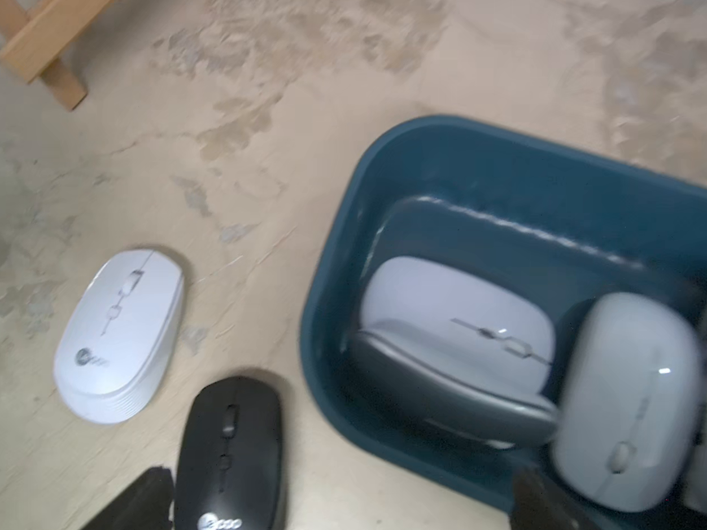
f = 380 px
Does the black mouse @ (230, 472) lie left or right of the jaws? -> left
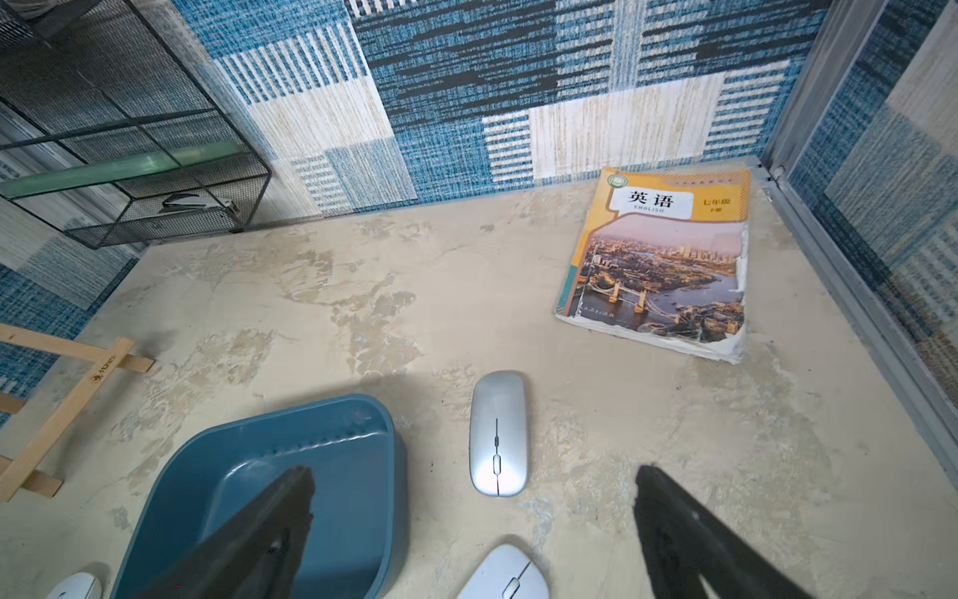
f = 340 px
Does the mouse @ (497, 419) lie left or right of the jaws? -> right
